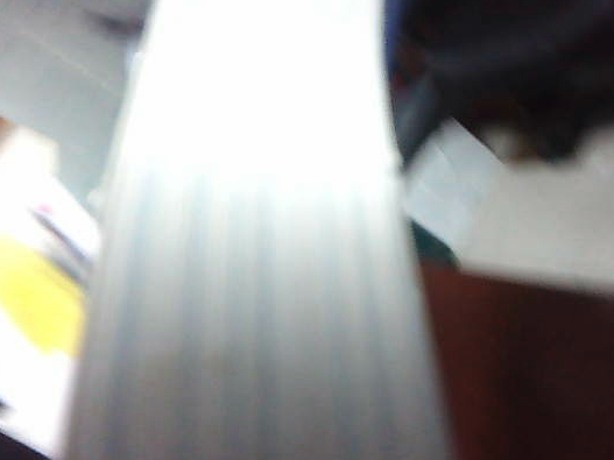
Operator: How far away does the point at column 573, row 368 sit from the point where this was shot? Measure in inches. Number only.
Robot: 12.9
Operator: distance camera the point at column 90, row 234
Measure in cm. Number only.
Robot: 28.2
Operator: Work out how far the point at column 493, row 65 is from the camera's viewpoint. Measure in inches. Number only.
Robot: 39.6
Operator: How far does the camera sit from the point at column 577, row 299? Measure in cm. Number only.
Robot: 35.1
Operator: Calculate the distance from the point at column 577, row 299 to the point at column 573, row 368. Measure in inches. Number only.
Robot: 1.9
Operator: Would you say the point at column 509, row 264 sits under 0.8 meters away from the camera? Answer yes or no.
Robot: no
